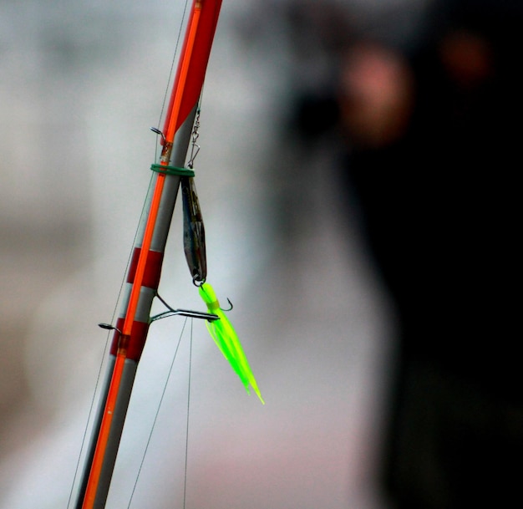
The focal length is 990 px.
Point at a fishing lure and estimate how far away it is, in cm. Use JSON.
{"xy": [228, 339], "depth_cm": 60.6}
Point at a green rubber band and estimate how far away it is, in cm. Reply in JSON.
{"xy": [172, 170], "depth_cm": 59.2}
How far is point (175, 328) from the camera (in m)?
0.784
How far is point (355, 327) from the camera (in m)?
0.799
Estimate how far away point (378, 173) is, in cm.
80.1
